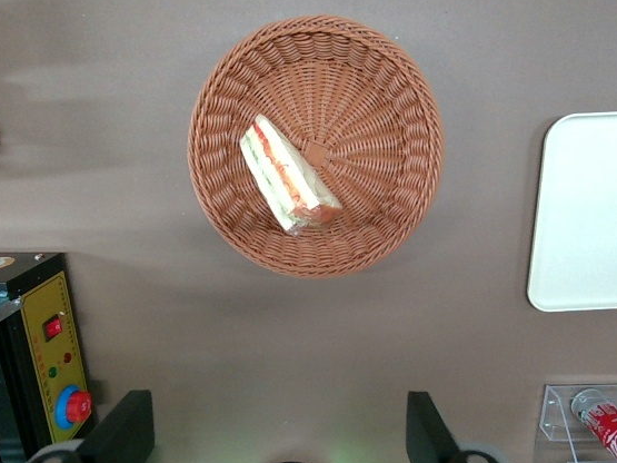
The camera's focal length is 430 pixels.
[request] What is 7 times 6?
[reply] It's 42.
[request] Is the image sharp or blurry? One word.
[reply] Sharp
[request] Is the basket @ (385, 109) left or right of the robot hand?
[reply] Right.
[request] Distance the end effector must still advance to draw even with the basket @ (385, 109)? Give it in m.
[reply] Approx. 0.385 metres.
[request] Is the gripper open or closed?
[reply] It's open.
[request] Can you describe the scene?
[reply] A round woven basket holding a wrapped sandwich sits on a plain grey surface. A pale rectangular tray is on the right, with a red-labelled can in a clear holder below it. On the left is a black machine with a yellow control panel, and two dark gripper fingers show at the bottom edge.
